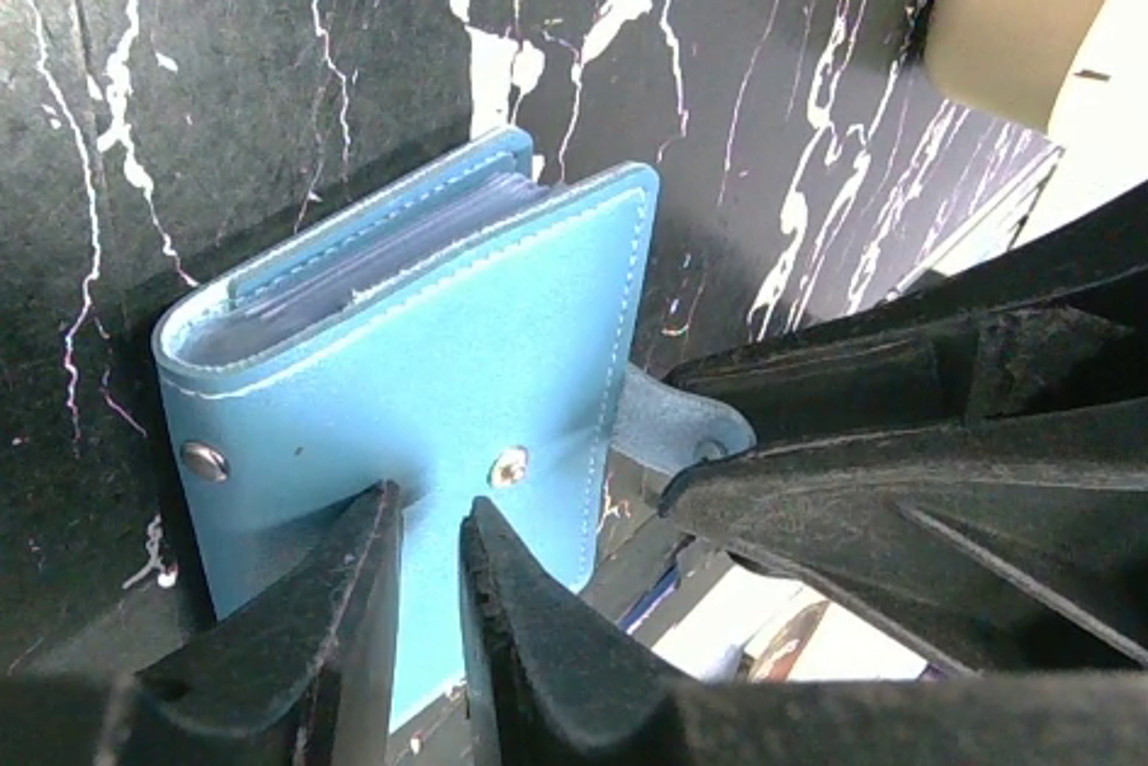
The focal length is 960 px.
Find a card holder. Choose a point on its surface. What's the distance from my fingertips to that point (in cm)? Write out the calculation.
Where the fingertips would meet: at (423, 505), depth ≈ 14.9 cm
Card holder: at (434, 341), depth ≈ 12.8 cm
Forward = object depth - fingertip depth = 12.8 - 14.9 = -2.1 cm
Right of the fingertips ≈ 0.2 cm
Down from the fingertips ≈ -2.5 cm
Straight-line distance = sqrt(forward^2 + right^2 + down^2) = sqrt((-2.1)^2 + 0.2^2 + (-2.5)^2) = 3.3 cm
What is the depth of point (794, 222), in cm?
28.3
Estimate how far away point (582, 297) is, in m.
0.148
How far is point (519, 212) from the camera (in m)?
0.131
